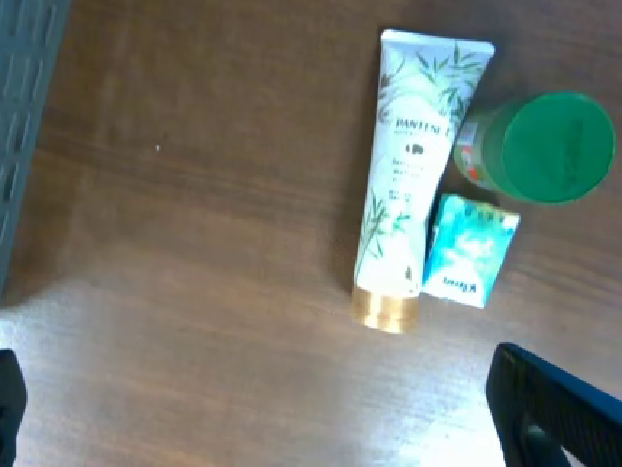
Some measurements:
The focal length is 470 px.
### How much must you move, and which ways, to put your fingers on the tube seen at column 434, row 67? A rough figure will do.
Your fingertips get to the tube seen at column 434, row 67 if you move the hand 12 centimetres to the right, 2 centimetres up and 26 centimetres forward.

### How far are the tips of the gripper jaws from the green-lidded jar seen at column 534, row 145? A rough figure will do.
Distance from the fingertips to the green-lidded jar seen at column 534, row 145: 25 centimetres.

### distance left right from fingers to the pale green pouch seen at column 476, row 228? A rough figure will do.
Taken left-right from the claw, the pale green pouch seen at column 476, row 228 is located 15 centimetres to the right.

### Could you estimate how far the pale green pouch seen at column 476, row 228 is from the camera? A rough figure will do.
The distance from the camera to the pale green pouch seen at column 476, row 228 comes out to 34 centimetres.

